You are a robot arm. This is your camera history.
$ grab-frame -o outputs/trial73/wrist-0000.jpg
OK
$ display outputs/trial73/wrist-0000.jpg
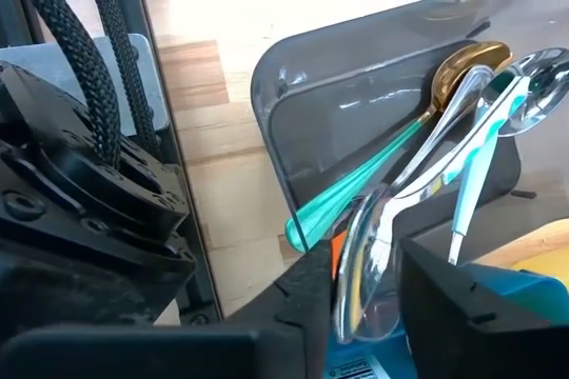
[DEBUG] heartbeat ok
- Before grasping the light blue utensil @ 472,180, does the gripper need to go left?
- Nope
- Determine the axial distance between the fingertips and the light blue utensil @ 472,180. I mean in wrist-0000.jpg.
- Approximately 7.8 centimeters
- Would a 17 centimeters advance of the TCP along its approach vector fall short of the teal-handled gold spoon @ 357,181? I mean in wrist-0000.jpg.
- Nope
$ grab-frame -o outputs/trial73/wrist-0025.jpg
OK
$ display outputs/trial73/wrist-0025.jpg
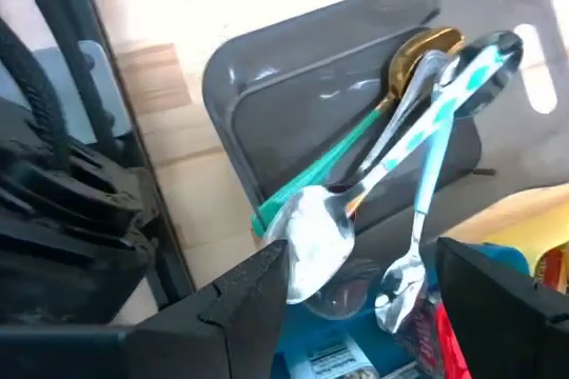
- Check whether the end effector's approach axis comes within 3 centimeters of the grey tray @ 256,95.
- Nope
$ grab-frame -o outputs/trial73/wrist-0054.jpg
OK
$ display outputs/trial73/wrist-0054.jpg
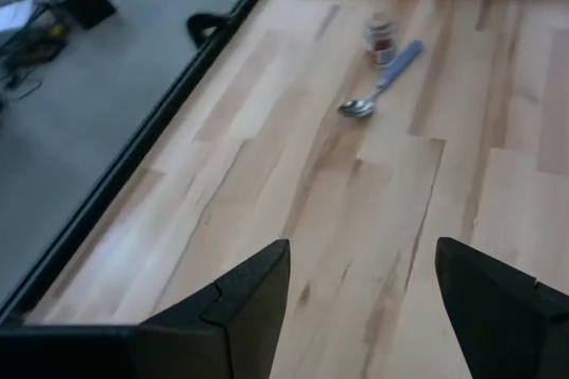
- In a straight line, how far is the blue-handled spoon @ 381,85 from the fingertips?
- Approximately 35.1 centimeters
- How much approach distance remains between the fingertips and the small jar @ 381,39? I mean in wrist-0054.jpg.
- Approximately 35.4 centimeters
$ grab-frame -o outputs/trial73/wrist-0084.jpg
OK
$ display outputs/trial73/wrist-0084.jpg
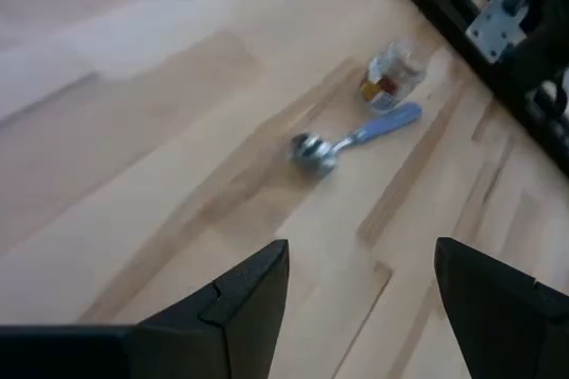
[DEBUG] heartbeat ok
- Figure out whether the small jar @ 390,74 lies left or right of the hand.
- Right
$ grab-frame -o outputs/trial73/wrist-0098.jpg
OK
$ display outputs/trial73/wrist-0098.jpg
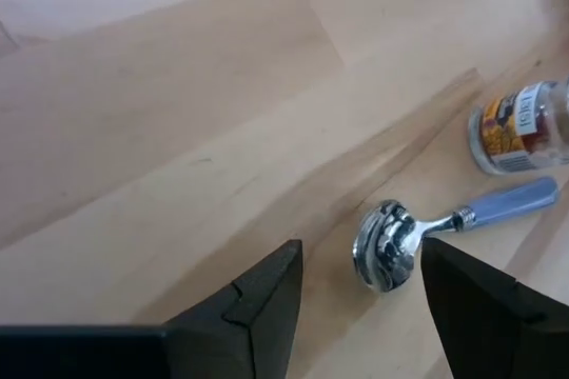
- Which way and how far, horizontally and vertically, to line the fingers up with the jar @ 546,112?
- 8.6 centimeters right, then 3.7 centimeters up
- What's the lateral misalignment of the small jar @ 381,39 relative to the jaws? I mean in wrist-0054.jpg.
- 4.8 centimeters right
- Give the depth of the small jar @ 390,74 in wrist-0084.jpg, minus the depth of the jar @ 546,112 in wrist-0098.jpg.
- 11.6 centimeters
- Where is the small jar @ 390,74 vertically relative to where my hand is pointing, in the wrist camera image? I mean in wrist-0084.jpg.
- 5.2 centimeters up
